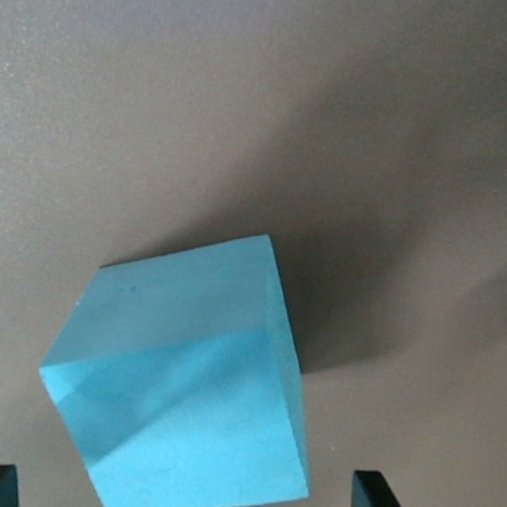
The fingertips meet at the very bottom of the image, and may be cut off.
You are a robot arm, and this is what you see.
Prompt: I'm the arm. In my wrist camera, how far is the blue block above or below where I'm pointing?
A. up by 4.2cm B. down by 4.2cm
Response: A

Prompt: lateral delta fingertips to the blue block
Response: left by 0.3cm

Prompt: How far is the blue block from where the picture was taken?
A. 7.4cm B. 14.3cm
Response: B

